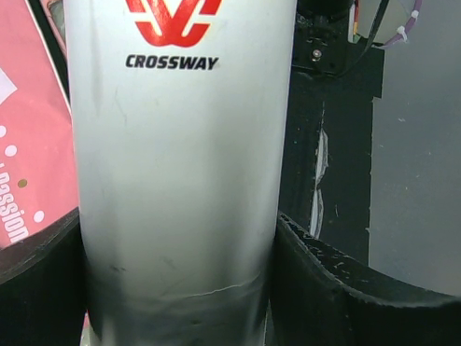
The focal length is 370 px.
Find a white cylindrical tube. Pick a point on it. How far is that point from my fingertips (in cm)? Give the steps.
Where the fingertips would meet: at (183, 214), depth ≈ 14.9 cm
White cylindrical tube: at (179, 31), depth ≈ 7.8 cm
Ahead = object depth − fingertip depth = 7.8 − 14.9 = -7.1 cm
Right of the fingertips ≈ 0.2 cm
Down from the fingertips ≈ -4.8 cm
Straight-line distance = √(ahead² + right² + down²) = √((-7.1)² + 0.2² + (-4.8)²) = 8.6 cm
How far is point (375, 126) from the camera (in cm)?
37.8
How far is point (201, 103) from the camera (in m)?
0.083
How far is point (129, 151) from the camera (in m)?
0.087
